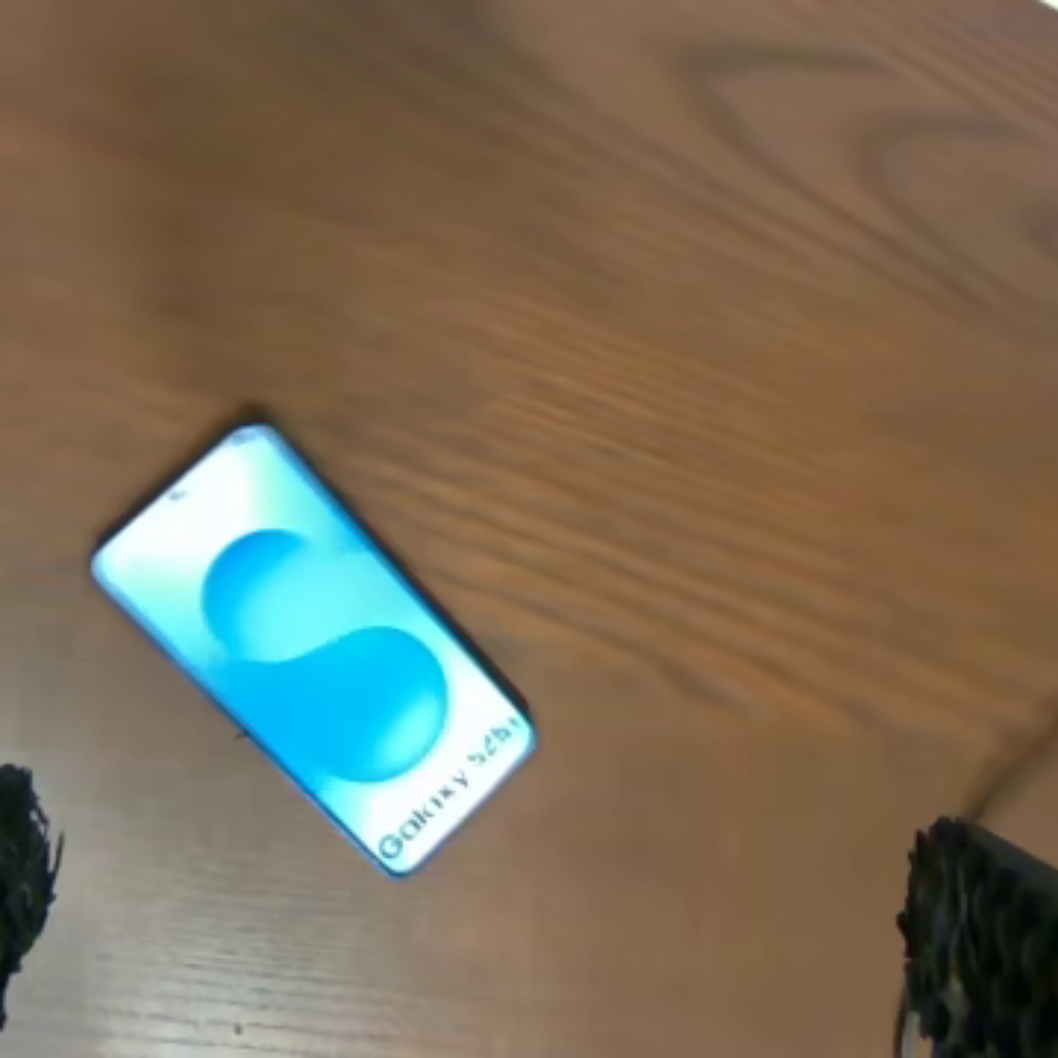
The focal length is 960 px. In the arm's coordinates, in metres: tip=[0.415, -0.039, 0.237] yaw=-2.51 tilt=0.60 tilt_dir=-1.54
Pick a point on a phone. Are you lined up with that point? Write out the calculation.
Phone: pixel (248, 571)
Going straight down, the gripper lands at: (208, 648)
Error right in the image: about 0.012 m
Error up in the image: about 0.026 m
Image right, in the arm's axes = (cos(yaw), sin(yaw)) = (cos(-2.51), sin(-2.51)) = (-0.807, -0.590)
Image up, in the arm's axes = (-sin(yaw), cos(yaw)) = (0.590, -0.807)
Move = error right * image right + error up * image up = 0.012 * (-0.807, -0.590) + 0.026 * (0.590, -0.807) = (0.006, -0.028) m
Target = tip + move = (0.415, -0.039) + (0.006, -0.028) = (0.421, -0.067) m
Length of the move = sqrt(0.006^2 + (-0.028)^2) = 0.029 m
Lined up (within 0.02 m)? 0.029 >= 0.02, so no
